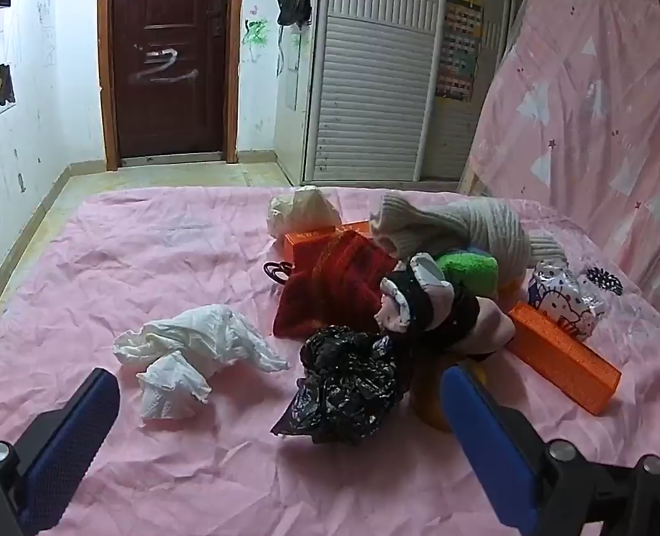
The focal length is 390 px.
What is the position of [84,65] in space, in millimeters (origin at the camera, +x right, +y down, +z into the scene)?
(-1493, -1283, 1820)

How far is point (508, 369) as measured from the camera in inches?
8.69

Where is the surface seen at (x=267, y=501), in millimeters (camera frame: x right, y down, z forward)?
(-22, 96, 137)

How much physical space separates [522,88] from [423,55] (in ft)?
2.352

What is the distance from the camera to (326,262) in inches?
8.35

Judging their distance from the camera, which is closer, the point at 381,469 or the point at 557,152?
the point at 381,469

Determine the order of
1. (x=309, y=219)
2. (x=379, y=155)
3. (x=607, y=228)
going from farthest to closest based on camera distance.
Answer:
(x=379, y=155) → (x=607, y=228) → (x=309, y=219)

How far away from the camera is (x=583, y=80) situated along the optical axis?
1185mm

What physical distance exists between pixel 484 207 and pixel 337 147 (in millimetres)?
1970

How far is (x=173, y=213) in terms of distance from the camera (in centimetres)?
31.9

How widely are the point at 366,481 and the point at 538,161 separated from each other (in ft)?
5.347

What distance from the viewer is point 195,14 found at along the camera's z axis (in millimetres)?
2000

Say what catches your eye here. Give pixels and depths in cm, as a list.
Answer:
- cream knitted garment (464,221): 25.4 cm
- crumpled black plastic bag (347,391): 16.2 cm
- red cloth (332,287): 21.1 cm
- pink bedsheet (174,514): 12.2 cm
- crumpled cartoon-printed wrapper (566,302): 21.7 cm
- long orange box (566,359): 20.5 cm

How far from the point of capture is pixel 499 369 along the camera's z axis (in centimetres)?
22.0

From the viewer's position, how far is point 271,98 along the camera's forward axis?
2387 mm

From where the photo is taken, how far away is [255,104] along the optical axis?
239.0 centimetres

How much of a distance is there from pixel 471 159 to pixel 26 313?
1.903 m

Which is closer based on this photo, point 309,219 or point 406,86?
point 309,219
